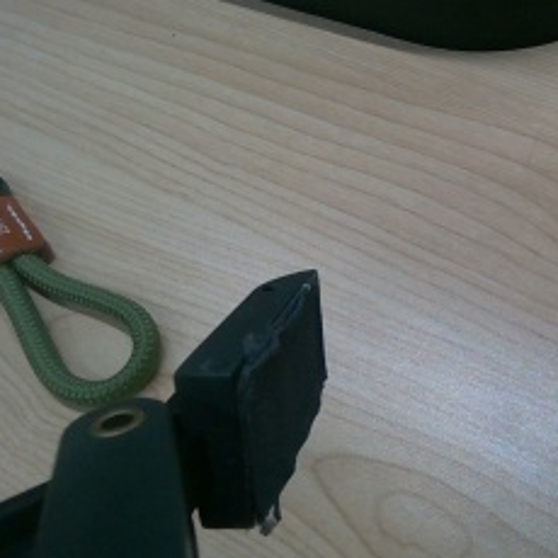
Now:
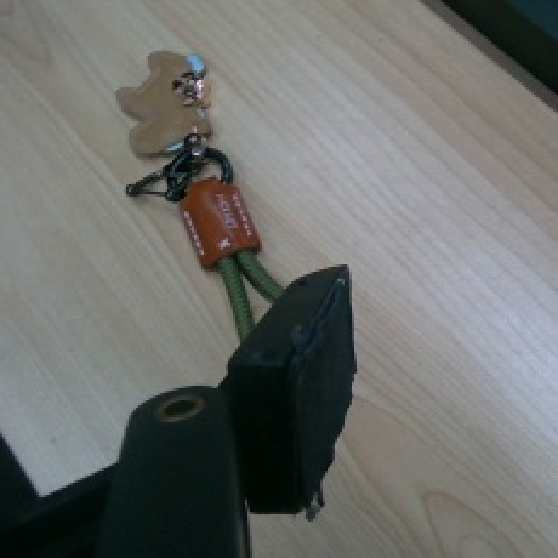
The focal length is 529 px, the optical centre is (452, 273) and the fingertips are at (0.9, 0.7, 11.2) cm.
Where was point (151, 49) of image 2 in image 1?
out of view
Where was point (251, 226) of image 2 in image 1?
[32, 231]
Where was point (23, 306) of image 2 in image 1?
out of view
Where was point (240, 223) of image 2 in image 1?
[16, 229]
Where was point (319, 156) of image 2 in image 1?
[115, 148]
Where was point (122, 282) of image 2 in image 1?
out of view
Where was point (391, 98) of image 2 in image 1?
[192, 78]
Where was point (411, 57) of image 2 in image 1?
[207, 40]
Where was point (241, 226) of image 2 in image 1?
[17, 232]
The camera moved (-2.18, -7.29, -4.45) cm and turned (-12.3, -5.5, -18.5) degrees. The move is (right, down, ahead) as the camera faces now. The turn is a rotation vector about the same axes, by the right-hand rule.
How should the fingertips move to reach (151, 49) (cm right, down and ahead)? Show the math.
In image 1: out of view, so can't triangulate
Depth by eye ≈ 25.8 cm
Right of the camera = (x - centre x) · depth / focal length = (151 - 452) · 25.8 / 529 = -14.7 cm
Down from the camera = (y - centre y) · depth / focal length = (49 - 273) · 25.8 / 529 = -10.9 cm
From the fingertips = (right, down, depth) - fingertips = (-14.7, -10.9, 25.8) - (0.9, 0.7, 11.2) = (-15.6, -11.6, 14.6) cm
Is that point where the fingertips would close? no
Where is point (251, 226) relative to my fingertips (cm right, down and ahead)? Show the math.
In image 1: (32, 231)
Lens distortion: small
With the camera's turn undone = (32, 231) rotated by (12.3, 5.5, 18.5) degrees = (136, -4)
Disparity in y = -4 - 226 = -230 px
Pixels from centre = -4 - 273 = -277 px
Depth = (focal length · move down - pixels from centre · move ahead) / disparity = (529 · (-7.29) - (-277) · (-4.45)) / (-230) = (-3856.41 - 1232.65) / (-230) = -5089.06 / (-230) = 22.1 cm
Right of the camera = (x - centre x) · depth / focal length = (251 - 452) · 22.1 / 529 = -8.4 cm
Down from the camera = (y - centre y) · depth / focal length = (226 - 273) · 22.1 / 529 = -2.0 cm
From the fingertips = (right, down, depth) - fingertips = (-8.4, -2.0, 22.1) - (0.9, 0.7, 11.2) = (-9.3, -2.7, 10.9) cm
Is that point where the fingertips would close? no
